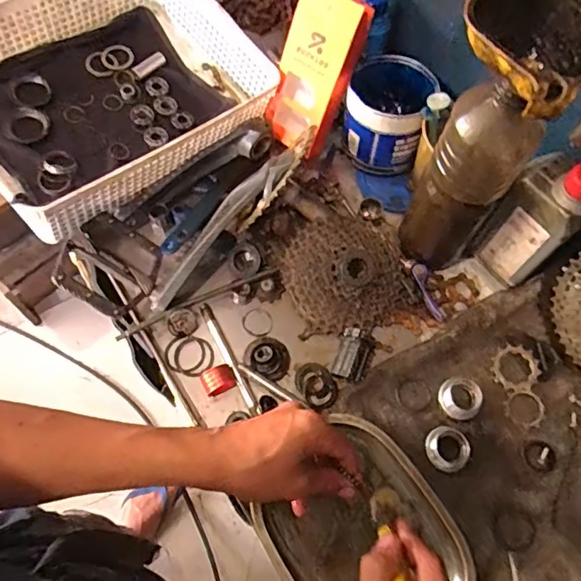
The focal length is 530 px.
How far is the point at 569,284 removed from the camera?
0.533m

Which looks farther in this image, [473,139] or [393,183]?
[393,183]

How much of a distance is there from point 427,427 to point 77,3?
63.4cm

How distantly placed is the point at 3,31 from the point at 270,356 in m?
0.480

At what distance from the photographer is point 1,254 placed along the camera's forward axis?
1240 mm

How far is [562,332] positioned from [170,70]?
562 millimetres

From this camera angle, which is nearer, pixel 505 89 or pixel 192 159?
pixel 505 89

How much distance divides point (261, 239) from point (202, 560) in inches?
37.72

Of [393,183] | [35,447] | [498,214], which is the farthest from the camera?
[393,183]

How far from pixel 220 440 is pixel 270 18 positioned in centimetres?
60.0

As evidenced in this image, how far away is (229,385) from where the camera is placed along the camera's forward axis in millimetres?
544

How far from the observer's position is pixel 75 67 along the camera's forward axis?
0.660 meters

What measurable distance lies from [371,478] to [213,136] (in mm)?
406

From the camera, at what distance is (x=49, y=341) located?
4.851 ft

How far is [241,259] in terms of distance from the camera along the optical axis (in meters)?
0.603

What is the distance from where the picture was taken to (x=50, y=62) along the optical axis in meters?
0.650

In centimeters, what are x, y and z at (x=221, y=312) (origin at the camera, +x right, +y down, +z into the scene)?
(-7.7, 2.4, 59.4)

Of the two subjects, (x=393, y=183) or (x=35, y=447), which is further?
(x=393, y=183)

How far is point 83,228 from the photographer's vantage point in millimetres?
554

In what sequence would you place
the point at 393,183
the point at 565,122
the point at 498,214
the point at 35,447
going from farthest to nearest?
the point at 393,183 > the point at 498,214 > the point at 565,122 > the point at 35,447

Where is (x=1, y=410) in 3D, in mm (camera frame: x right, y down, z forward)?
(-204, 85, 376)

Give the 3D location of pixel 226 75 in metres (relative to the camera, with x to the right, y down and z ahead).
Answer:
(-0.084, -0.281, 0.696)

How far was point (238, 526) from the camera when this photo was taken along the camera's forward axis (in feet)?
4.229
